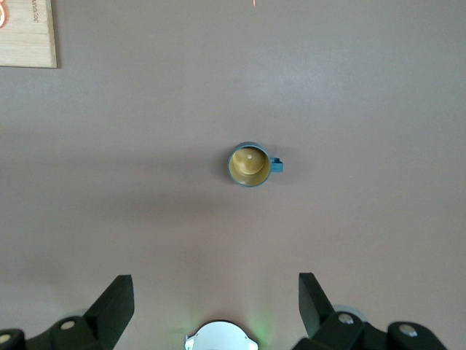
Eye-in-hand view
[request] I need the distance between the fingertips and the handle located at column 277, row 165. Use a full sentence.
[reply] The fingertips are 44 centimeters from the handle located at column 277, row 165.
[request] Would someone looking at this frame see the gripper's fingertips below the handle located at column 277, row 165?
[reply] Yes.
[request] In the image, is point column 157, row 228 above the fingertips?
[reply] Yes.
